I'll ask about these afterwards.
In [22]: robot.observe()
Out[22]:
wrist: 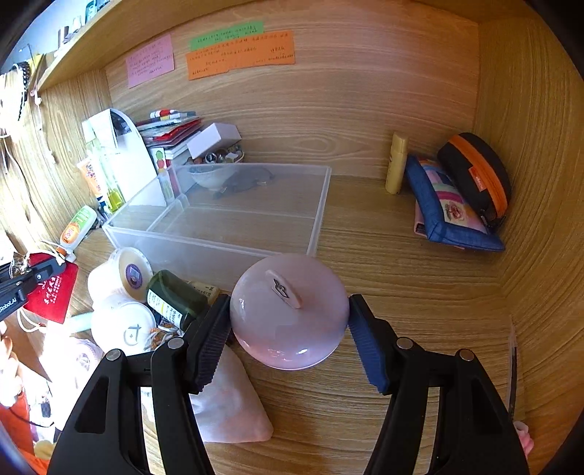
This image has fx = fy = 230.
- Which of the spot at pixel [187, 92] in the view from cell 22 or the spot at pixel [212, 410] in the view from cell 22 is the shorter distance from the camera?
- The spot at pixel [212, 410] in the view from cell 22
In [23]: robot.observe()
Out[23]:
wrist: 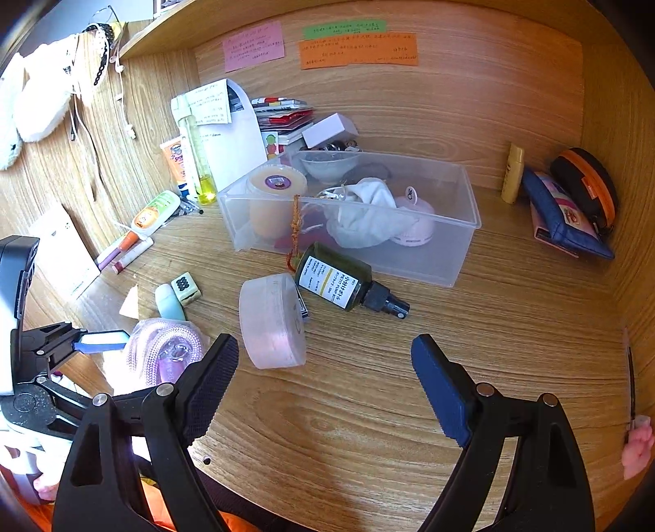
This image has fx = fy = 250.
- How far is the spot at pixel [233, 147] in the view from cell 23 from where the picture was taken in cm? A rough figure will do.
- About 37 cm
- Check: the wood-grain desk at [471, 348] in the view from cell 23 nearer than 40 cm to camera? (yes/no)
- Yes
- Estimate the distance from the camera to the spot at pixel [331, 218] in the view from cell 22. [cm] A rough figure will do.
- About 31 cm
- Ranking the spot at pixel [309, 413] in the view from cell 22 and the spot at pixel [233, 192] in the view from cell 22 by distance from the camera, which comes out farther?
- The spot at pixel [233, 192] in the view from cell 22
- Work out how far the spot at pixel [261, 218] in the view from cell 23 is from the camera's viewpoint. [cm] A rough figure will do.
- About 25 cm
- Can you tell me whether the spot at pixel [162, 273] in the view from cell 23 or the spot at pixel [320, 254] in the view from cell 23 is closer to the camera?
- The spot at pixel [320, 254] in the view from cell 23
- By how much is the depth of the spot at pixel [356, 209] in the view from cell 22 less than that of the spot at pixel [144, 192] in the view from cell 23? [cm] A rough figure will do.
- 6 cm
